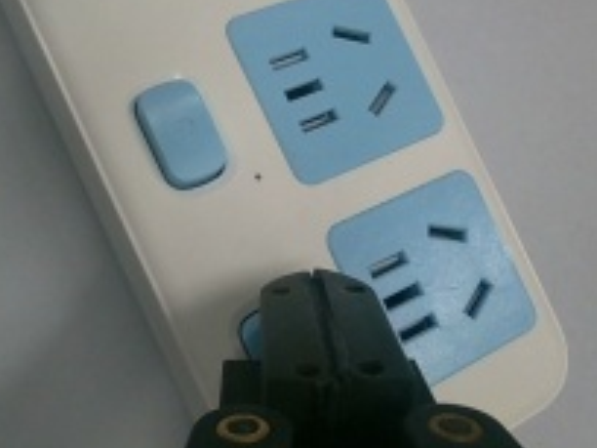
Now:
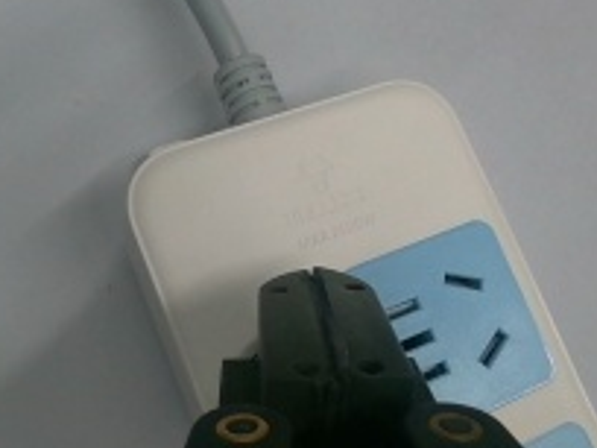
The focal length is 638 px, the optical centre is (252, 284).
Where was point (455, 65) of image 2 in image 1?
out of view
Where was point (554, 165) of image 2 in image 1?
out of view
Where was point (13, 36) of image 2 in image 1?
out of view
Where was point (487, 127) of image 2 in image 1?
out of view
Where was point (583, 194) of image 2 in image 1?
out of view
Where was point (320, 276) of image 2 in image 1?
on the gripper
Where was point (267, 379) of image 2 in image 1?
on the gripper
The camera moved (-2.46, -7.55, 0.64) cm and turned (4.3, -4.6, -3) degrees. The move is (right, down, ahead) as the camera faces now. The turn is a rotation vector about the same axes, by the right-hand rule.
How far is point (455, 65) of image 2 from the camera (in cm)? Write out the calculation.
Match in image 1: out of view, so can't triangulate
Depth: about 16.7 cm
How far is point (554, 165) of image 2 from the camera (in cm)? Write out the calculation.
Match in image 1: out of view, so can't triangulate
Depth: about 16.7 cm
